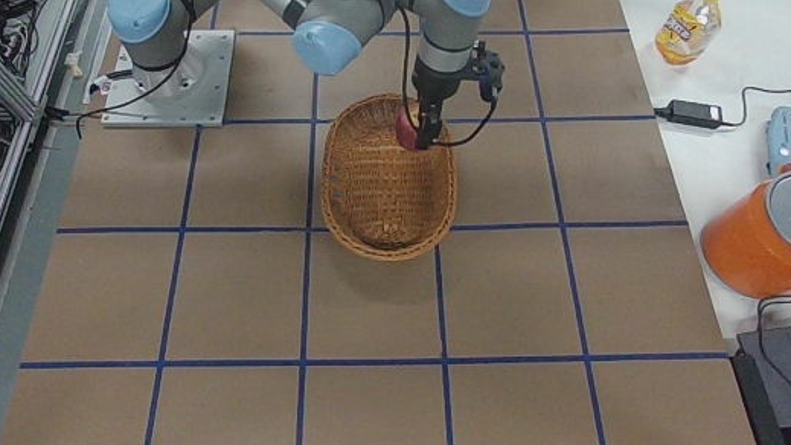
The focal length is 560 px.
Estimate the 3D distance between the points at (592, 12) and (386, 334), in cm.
87.8
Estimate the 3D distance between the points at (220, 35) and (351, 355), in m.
0.756
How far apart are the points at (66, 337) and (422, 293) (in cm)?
61.8
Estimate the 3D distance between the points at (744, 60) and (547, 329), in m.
0.877
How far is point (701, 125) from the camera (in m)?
1.255
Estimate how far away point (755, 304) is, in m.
1.047
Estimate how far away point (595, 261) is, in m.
1.026
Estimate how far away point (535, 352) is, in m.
0.948
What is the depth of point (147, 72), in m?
1.154
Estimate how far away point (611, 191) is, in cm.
109.0
